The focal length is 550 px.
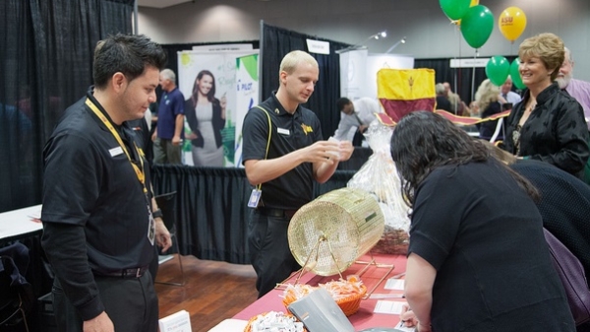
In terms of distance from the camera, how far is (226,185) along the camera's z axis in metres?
4.68

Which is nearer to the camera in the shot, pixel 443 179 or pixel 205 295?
pixel 443 179

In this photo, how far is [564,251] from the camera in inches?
62.2

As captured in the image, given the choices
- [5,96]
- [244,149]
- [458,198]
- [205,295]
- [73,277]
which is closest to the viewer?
[458,198]

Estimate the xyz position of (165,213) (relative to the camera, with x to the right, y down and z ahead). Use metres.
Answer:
(-0.98, 0.36, 4.15)

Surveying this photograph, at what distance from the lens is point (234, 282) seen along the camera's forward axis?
4.50 meters

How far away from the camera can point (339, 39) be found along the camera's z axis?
11.5 metres

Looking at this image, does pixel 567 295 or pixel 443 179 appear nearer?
pixel 443 179

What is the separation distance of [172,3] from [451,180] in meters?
12.6

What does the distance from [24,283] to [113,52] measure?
1.63m

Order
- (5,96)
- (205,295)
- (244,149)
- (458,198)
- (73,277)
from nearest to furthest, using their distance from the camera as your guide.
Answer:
(458,198), (73,277), (244,149), (5,96), (205,295)

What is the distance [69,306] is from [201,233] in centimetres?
310

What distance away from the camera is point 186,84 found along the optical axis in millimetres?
7637

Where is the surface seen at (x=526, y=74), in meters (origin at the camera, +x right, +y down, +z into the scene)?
(1.17, -0.46, 2.76)

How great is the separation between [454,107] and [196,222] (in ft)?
16.3

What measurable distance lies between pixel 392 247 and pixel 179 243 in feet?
9.51

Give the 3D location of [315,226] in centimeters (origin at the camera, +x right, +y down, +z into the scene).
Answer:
(7, 22, 200)

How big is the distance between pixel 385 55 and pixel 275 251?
7.44m

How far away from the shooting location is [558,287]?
1274 millimetres

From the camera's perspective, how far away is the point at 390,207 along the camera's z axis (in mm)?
2590

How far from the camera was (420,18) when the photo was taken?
1108 cm

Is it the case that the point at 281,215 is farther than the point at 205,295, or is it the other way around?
the point at 205,295

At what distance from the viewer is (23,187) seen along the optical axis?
360cm
